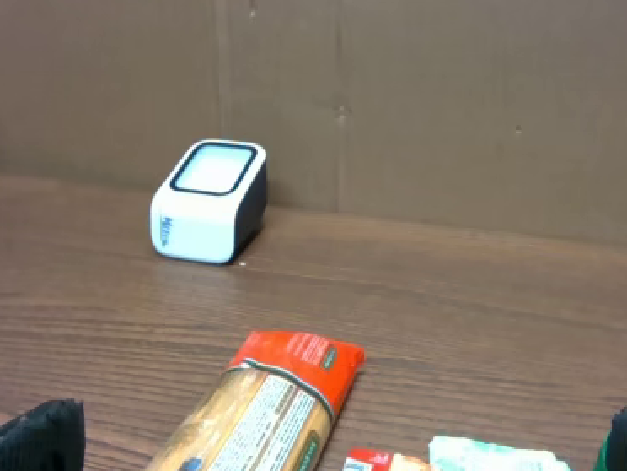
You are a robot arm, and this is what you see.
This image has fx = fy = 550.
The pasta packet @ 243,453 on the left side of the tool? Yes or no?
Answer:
yes
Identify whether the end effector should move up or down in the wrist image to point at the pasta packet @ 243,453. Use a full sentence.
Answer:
In this camera frame, the fingers aim at the pasta packet @ 243,453 once they move down.
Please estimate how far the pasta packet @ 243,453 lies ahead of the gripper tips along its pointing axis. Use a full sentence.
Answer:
Along the gripper's pointing direction, the pasta packet @ 243,453 lies ahead of the fingertips by 134 millimetres.
